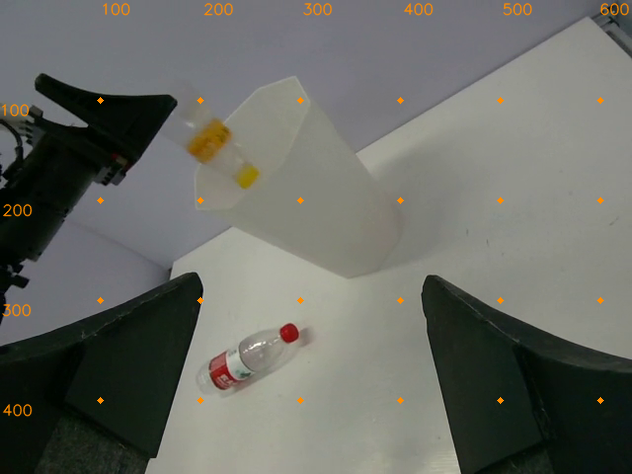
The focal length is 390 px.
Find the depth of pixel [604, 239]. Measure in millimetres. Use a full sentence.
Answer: As far as I can tell, pixel [604, 239] is 456 mm from the camera.
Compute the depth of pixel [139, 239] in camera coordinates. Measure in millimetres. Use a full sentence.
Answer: Seen from the camera, pixel [139, 239] lies at a depth of 1036 mm.
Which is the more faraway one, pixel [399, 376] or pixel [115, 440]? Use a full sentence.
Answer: Ranking pixel [399, 376] and pixel [115, 440] by depth, the farther comes out as pixel [399, 376].
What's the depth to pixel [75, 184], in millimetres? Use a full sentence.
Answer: From the viewpoint of this photo, pixel [75, 184] is 356 mm away.
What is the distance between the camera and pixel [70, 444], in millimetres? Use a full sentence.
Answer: The range from the camera to pixel [70, 444] is 76 mm.
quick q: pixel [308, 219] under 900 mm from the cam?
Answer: yes
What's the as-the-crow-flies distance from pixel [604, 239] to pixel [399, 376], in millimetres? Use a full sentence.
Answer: Between pixel [604, 239] and pixel [399, 376], the distance is 310 mm.
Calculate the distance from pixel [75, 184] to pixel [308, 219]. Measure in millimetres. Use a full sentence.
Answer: The direct distance between pixel [75, 184] and pixel [308, 219] works out to 256 mm.
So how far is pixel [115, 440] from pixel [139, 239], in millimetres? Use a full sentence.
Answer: A straight line from pixel [115, 440] to pixel [139, 239] would be 1047 mm long.
